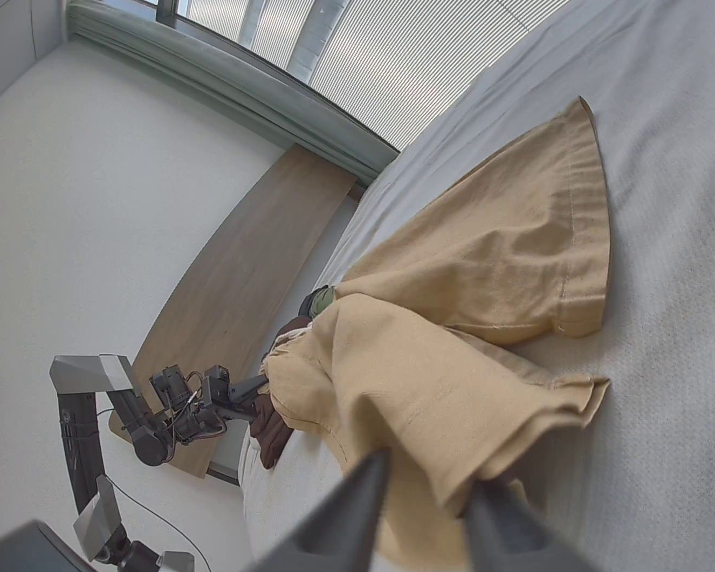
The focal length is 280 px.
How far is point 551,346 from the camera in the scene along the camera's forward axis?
11.9cm

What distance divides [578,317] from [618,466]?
0.07 meters

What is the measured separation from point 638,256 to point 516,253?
65 millimetres

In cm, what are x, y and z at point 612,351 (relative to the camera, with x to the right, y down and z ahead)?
(10.9, 2.8, 8.7)

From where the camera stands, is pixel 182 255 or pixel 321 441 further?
pixel 182 255

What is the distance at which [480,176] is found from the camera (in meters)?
0.26

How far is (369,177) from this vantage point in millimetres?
1422

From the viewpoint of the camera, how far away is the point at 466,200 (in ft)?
0.89

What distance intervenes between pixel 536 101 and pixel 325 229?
3.714 ft

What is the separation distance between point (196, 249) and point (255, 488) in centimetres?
93.6

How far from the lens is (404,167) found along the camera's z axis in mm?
870

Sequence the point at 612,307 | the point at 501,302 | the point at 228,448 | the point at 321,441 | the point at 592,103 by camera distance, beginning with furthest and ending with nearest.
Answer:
the point at 228,448 → the point at 321,441 → the point at 592,103 → the point at 501,302 → the point at 612,307

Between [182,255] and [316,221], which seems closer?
[182,255]

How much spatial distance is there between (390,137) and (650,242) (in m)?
1.44

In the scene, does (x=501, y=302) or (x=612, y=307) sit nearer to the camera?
(x=612, y=307)

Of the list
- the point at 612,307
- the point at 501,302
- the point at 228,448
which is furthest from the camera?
the point at 228,448

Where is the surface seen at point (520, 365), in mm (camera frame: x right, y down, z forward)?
(81, 40, 121)

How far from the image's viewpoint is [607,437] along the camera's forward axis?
71 mm

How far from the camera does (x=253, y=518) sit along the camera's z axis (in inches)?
18.13

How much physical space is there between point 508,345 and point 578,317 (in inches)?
1.87

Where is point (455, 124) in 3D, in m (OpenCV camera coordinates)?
(0.218, -0.392, 0.588)

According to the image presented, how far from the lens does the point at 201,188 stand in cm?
121.2

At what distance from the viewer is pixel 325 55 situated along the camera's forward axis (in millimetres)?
1090
